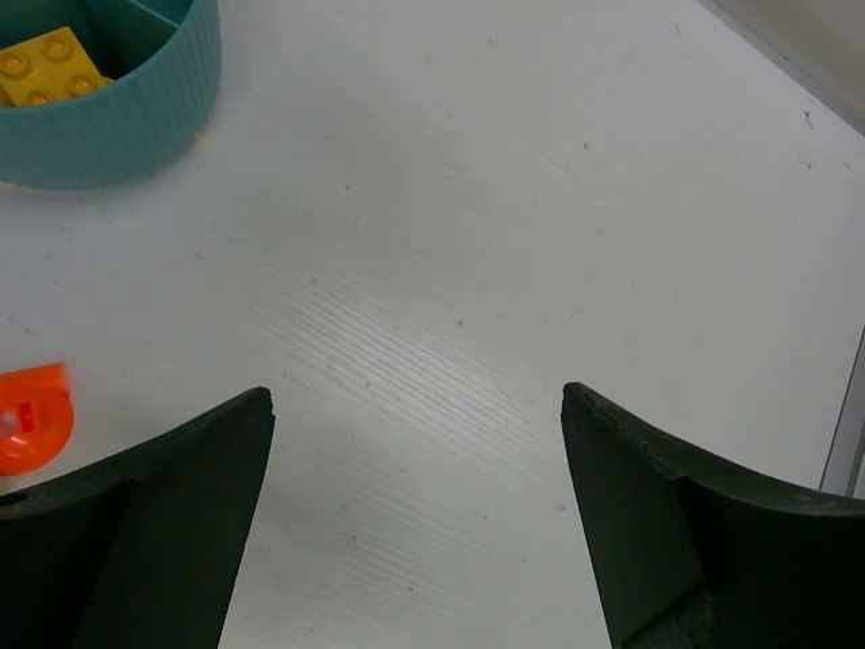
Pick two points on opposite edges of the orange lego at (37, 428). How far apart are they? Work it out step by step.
Actual span ≈ 4.6 cm
Opposite edges: (37, 368), (37, 468)
Apparent span = 468 − 368 = 100 px
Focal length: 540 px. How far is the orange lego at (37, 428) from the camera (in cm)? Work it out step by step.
Distance from the camera = focal length × actual span ÷ apparent span = 540 × 4.6 ÷ 100 = 24.8 cm
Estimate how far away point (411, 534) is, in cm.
28.7
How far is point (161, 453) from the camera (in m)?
0.095
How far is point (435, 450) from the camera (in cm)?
29.8
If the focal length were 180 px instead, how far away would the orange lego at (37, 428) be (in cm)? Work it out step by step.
Distance from the camera = focal length × actual span ÷ apparent span = 180 × 4.6 ÷ 100 = 8.3 cm
